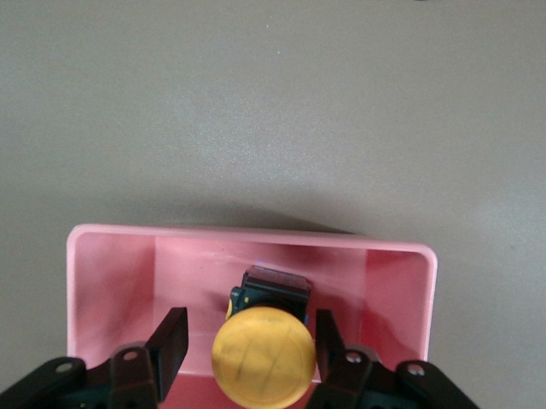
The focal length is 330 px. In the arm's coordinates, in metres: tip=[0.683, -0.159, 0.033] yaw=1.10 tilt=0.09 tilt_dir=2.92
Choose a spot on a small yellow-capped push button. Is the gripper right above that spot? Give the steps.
Small yellow-capped push button: pixel (262, 356)
Where the gripper would land: (253, 325)
Gap right in the image ≈ 0.007 m
Gap up in the image ≈ 0.008 m (measured parallel to the ground, though from here the point appears below the landing spot)
Image right, in the arm's axes = (cos(yaw), sin(yaw)) = (cos(1.10), sin(1.10)) = (0.454, 0.891)
Image up, in the arm's axes = (-sin(yaw), cos(yaw)) = (-0.891, 0.454)
Move = gap right × image right + gap up × image up = 0.007 × (0.454, 0.891) + 0.008 × (-0.891, 0.454) = (-0.004, 0.010) m
Target = tip + move = (0.683, -0.159) + (-0.004, 0.010) = (0.679, -0.149) m
Distance to move = √((-0.004)² + 0.010²) = 0.011 m
Lined up (within 0.02 m)? 0.011 < 0.02, so yes
